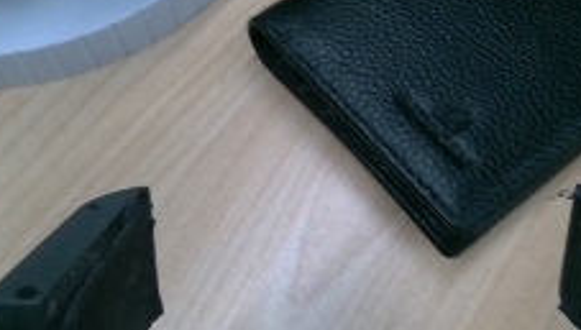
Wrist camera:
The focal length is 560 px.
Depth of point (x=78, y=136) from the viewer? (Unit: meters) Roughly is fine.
0.17 m
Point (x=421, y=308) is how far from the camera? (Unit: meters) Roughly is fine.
0.14 m
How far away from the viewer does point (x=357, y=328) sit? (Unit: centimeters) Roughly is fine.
14 cm
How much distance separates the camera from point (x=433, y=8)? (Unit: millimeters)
172 mm
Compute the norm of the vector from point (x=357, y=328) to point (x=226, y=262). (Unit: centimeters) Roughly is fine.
4 cm
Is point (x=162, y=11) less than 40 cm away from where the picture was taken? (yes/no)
Yes
